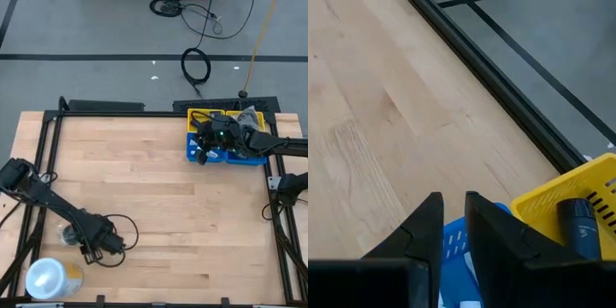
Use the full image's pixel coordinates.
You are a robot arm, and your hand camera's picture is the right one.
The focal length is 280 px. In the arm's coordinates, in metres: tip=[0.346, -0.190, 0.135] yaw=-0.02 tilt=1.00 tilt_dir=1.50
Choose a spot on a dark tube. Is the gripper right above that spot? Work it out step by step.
Dark tube: pixel (576, 224)
Where the gripper would land: (425, 280)
Error right in the image ≈ 0.118 m
Error up in the image ≈ 0.036 m
Image right, in the arm's axes = (cos(yaw), sin(yaw)) = (cos(-0.02), sin(-0.02)) = (1.000, -0.020)
Image up, in the arm's axes = (-sin(yaw), cos(yaw)) = (0.020, 1.000)
Move = error right × image right + error up × image up = 0.118 × (1.000, -0.020) + 0.036 × (0.020, 1.000) = (0.119, 0.034) m
New position = tip + move = (0.346, -0.190) + (0.119, 0.034) = (0.465, -0.156) m
Length of the move = √(0.119² + 0.034²) = 0.124 m
Lined up (within 0.02 m)? 0.124 ≥ 0.02, so no
